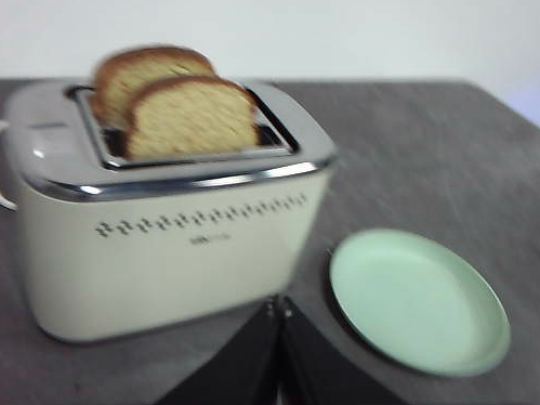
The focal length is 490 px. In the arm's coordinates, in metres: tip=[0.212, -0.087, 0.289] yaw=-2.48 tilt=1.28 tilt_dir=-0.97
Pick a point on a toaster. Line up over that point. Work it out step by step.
Toaster: at (132, 246)
Going straight down, the gripper lands: below the image
Gap right in the image ~ -0.075 m
Gap up in the image ~ 0.179 m
Image right, in the arm's axes = (cos(yaw), sin(yaw)) = (cos(-2.48), sin(-2.48)) = (-0.789, -0.614)
Image up, in the arm's axes = (-sin(yaw), cos(yaw)) = (0.614, -0.789)
Move = gap right * image right + gap up * image up = -0.075 * (-0.789, -0.614) + 0.179 * (0.614, -0.789) = (0.169, -0.095) m
Goal = tip + move = (0.212, -0.087) + (0.169, -0.095) = (0.381, -0.182) m
Distance to move = sqrt(0.169**2 + (-0.095)**2) = 0.194 m
Lined up already (within 0.02 m)? 0.194 >= 0.02, so no
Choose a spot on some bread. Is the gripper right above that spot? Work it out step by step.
Bread: at (127, 72)
Going straight down, the gripper lands: below the image
Gap right in the image ~ -0.105 m
Gap up in the image ~ 0.274 m
Image right, in the arm's axes = (cos(yaw), sin(yaw)) = (cos(-2.48), sin(-2.48)) = (-0.789, -0.614)
Image up, in the arm's axes = (-sin(yaw), cos(yaw)) = (0.614, -0.789)
Move = gap right * image right + gap up * image up = -0.105 * (-0.789, -0.614) + 0.274 * (0.614, -0.789) = (0.251, -0.152) m
Goal = tip + move = (0.212, -0.087) + (0.251, -0.152) = (0.463, -0.239) m
Distance to move = sqrt(0.251**2 + (-0.152)**2) = 0.293 m
Lined up (within 0.02 m)? 0.293 >= 0.02, so no
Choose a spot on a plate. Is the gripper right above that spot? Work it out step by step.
Plate: at (411, 297)
Going straight down, the gripper lands: below the image
Gap right in the image ~ 0.209 m
Gap up in the image ~ 0.290 m
Image right, in the arm's axes = (cos(yaw), sin(yaw)) = (cos(-2.48), sin(-2.48)) = (-0.789, -0.614)
Image up, in the arm's axes = (-sin(yaw), cos(yaw)) = (0.614, -0.789)
Move = gap right * image right + gap up * image up = 0.209 * (-0.789, -0.614) + 0.290 * (0.614, -0.789) = (0.013, -0.357) m
Goal = tip + move = (0.212, -0.087) + (0.013, -0.357) = (0.225, -0.444) m
Distance to move = sqrt(0.013**2 + (-0.357)**2) = 0.357 m
Lined up (within 0.02 m)? 0.357 >= 0.02, so no
